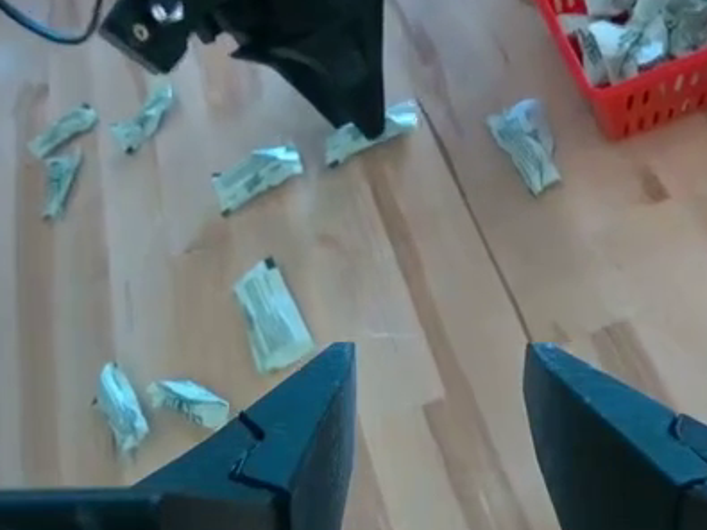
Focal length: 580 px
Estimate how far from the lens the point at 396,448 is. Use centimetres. 26.4
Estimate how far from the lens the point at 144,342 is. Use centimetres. 34.7
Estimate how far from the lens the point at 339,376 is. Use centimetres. 8.9
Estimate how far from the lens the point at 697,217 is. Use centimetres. 24.9
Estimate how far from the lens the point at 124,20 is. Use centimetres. 24.6
